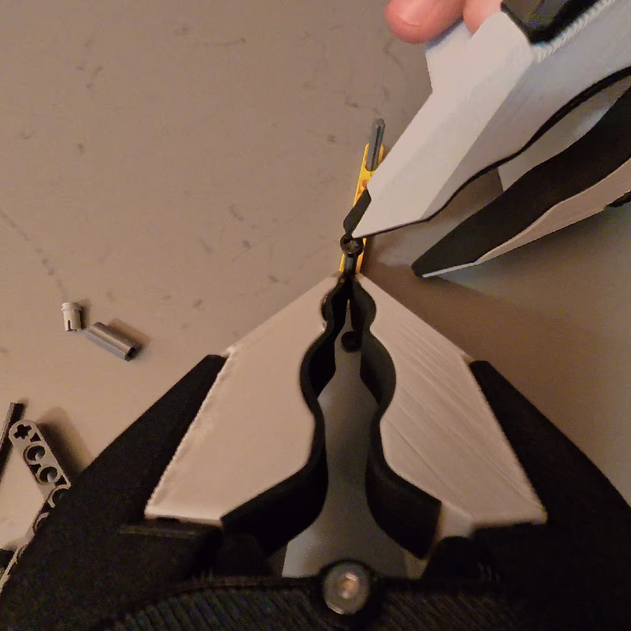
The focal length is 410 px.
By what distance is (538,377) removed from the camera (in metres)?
0.150

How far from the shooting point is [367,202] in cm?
11.8

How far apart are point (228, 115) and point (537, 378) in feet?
0.549

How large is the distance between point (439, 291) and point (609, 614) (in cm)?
12.2

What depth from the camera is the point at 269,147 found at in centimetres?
18.0

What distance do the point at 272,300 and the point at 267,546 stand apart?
0.102 m

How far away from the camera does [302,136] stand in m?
0.182

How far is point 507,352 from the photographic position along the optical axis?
0.502ft

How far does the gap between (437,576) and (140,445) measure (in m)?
0.055

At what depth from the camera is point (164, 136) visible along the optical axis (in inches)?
7.15

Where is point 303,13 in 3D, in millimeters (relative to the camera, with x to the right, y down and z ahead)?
(-4, -143, 201)

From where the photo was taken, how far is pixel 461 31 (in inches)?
4.04

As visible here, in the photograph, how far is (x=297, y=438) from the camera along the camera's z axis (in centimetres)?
7.7

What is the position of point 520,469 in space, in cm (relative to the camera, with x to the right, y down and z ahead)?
(3.6, 2.7, 6.8)

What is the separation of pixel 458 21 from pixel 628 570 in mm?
122

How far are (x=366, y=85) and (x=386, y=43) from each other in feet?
0.088

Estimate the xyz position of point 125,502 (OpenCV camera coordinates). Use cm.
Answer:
(-3.0, 3.0, 6.8)

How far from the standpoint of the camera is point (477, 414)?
7.9 centimetres
